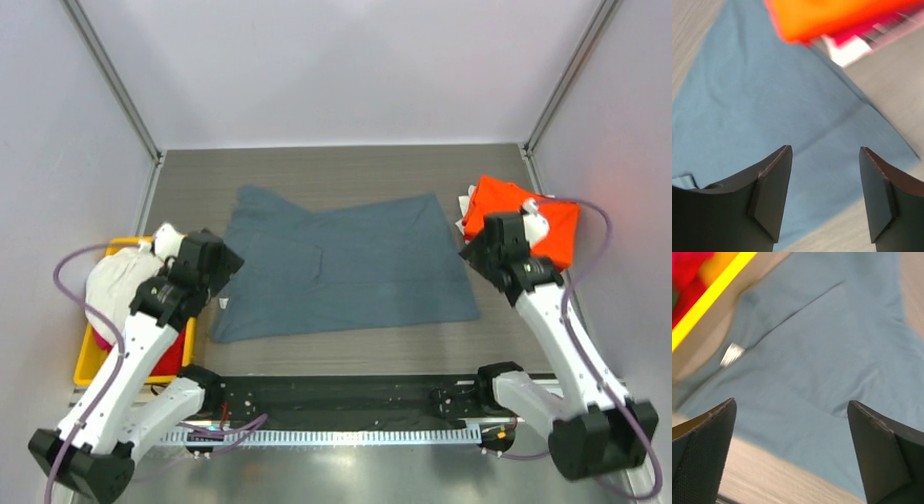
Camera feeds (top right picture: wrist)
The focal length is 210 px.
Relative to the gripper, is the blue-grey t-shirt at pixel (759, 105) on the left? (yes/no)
yes
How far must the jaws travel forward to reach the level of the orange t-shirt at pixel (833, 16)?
0.108 m
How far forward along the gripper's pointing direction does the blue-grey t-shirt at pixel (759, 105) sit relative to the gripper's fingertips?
0.160 m
